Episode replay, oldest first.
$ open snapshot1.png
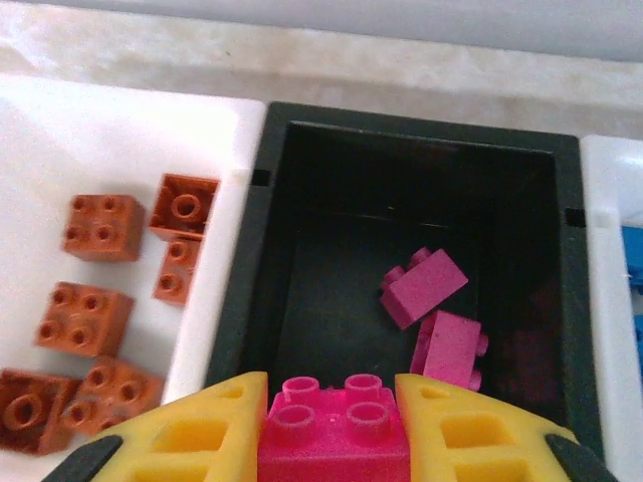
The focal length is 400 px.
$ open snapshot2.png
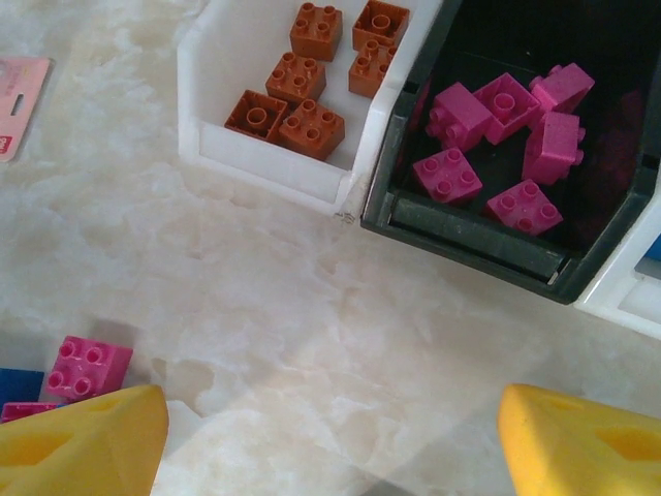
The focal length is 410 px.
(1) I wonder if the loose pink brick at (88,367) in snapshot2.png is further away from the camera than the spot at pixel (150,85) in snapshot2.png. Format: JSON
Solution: {"result": false}
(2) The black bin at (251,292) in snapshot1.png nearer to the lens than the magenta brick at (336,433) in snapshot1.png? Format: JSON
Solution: {"result": false}
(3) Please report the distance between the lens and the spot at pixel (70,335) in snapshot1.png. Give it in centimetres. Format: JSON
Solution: {"result_cm": 17.9}
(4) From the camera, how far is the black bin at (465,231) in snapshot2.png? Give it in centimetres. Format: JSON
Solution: {"result_cm": 21.4}
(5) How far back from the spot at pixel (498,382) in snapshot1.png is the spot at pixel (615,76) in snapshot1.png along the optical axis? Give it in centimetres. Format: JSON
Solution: {"result_cm": 9.0}
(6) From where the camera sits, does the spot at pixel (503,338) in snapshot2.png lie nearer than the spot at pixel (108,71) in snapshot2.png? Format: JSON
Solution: {"result": true}
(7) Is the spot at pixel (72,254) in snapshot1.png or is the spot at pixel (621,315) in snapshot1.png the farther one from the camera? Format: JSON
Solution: {"result": "spot at pixel (72,254) in snapshot1.png"}
